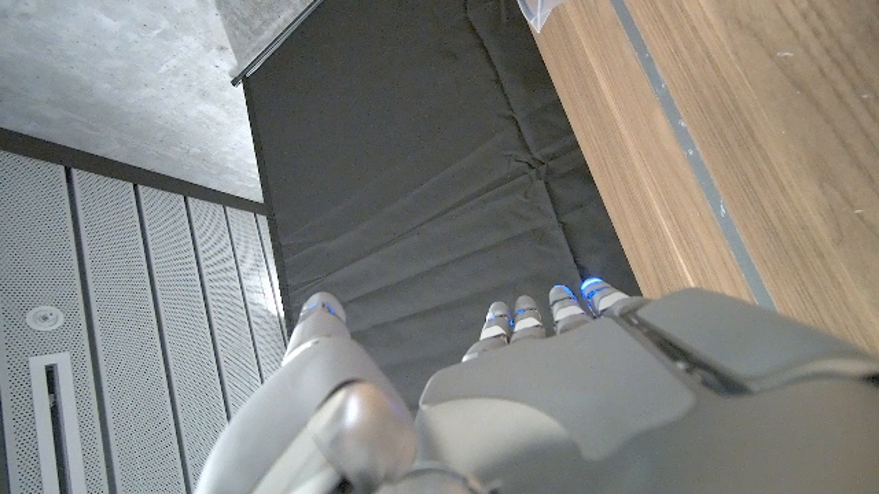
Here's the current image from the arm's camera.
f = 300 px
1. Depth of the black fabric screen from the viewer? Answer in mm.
740mm
